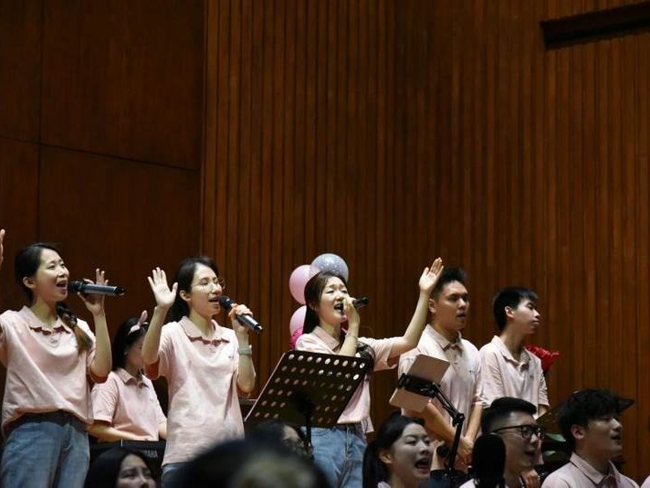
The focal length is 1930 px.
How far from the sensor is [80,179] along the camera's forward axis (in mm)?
10819

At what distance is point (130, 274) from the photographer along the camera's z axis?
11120mm

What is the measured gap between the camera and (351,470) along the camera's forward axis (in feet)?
26.7

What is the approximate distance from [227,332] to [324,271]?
66cm

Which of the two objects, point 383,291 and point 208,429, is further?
point 383,291

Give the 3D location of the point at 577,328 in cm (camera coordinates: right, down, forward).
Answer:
(170, 57, 1295)

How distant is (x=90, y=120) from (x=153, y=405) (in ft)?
6.43

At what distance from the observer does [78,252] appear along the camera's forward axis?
10655 millimetres

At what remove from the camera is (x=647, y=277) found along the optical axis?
1258cm

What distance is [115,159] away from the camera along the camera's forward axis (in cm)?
1117

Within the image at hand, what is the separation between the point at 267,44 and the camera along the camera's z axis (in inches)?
508

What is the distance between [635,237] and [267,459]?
36.3 ft

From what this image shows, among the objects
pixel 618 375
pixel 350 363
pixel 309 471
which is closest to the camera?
pixel 309 471

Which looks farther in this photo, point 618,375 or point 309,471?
point 618,375

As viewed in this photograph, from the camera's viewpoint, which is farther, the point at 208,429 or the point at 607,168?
the point at 607,168

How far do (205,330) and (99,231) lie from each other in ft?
9.16

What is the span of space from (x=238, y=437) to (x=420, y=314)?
6.78 meters

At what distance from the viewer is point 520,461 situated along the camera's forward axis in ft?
24.4

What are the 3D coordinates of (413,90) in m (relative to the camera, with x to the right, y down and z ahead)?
(0.66, -1.15, 14.43)

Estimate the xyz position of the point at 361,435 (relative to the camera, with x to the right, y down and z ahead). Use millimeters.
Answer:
(157, 834, 8400)

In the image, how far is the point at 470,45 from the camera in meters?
14.1

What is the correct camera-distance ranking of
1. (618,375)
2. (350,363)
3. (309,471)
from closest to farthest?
(309,471) < (350,363) < (618,375)

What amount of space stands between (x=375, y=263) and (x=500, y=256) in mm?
913
